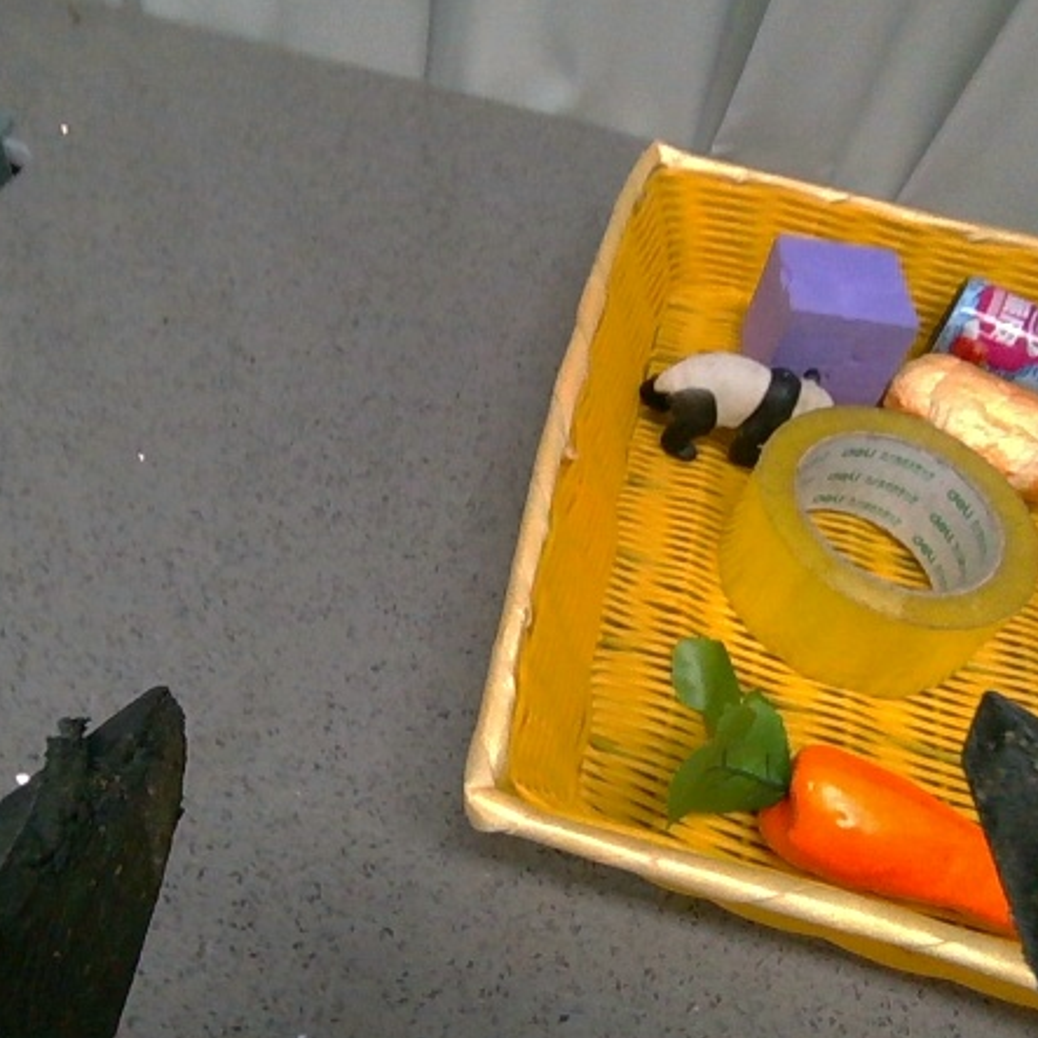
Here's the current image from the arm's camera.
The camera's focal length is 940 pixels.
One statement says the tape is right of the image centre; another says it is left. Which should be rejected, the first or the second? the second
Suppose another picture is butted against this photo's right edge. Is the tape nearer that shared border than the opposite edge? yes
